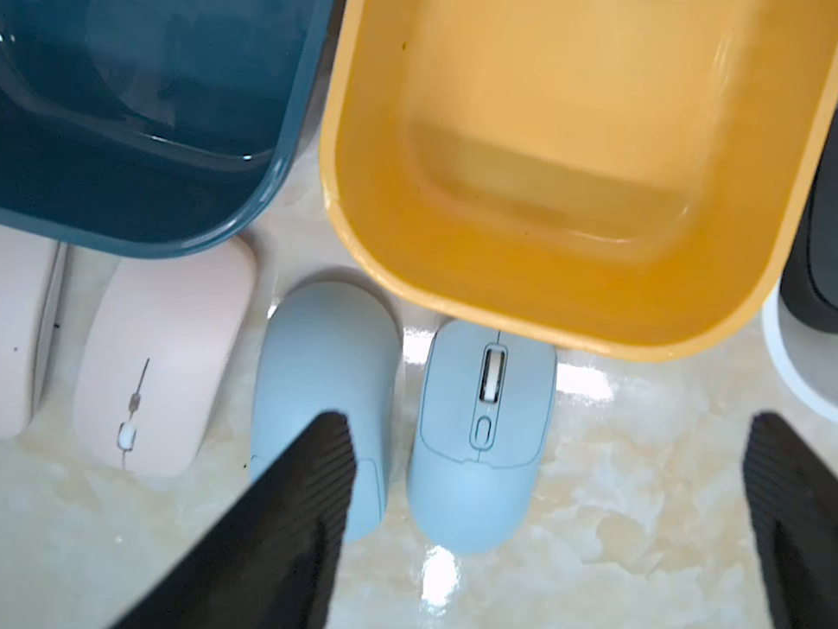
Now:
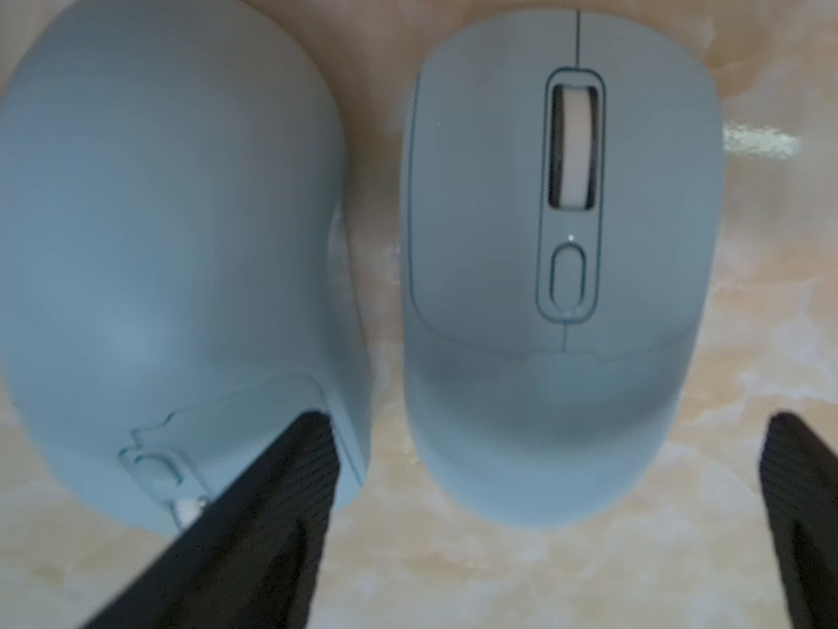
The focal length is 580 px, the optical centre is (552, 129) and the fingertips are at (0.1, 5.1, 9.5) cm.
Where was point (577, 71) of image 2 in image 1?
[497, 344]
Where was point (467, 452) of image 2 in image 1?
[432, 509]
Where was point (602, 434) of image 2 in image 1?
[491, 504]
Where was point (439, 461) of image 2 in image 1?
[417, 514]
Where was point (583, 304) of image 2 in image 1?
[488, 442]
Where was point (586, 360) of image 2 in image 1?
[486, 467]
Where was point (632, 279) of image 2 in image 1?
[510, 434]
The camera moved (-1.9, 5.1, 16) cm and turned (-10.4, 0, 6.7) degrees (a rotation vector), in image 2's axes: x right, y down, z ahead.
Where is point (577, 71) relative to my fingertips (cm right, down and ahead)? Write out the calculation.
Match in image 1: (497, 344)
Lens distortion: small, but non-square pixels can throw off triangulation
Estimated depth ≈ 9.3 cm
Right of the camera = (x − centre x) × depth ÷ focal length = (577 − 552) × 9.3 ÷ 580 = 0.4 cm
Down from the camera = (y − centre y) × depth ÷ focal length = (71 − 129) × 9.3 ÷ 580 = -0.9 cm
Offset = (right, down, depth) − fingertips = (0.4, -0.9, 9.3) − (0.1, 5.1, 9.5) = (0.3, -6.0, -0.2) cm
Would closing now pinch that exact spot? no
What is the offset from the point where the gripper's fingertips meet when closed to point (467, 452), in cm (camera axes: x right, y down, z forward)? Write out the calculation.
Match in image 1: (432, 509)
Lens distortion: small, but non-square pixels can throw off triangulation
Estimated depth ≈ 10.4 cm
Right of the camera ≈ -1.5 cm
Down from the camera ≈ 5.4 cm
Offset = (right, down, depth) − fingertips = (-1.5, 5.4, 10.4) − (0.1, 5.1, 9.5) = (-1.6, 0.3, 0.9) cm
Would closing now pinch that exact spot? maybe
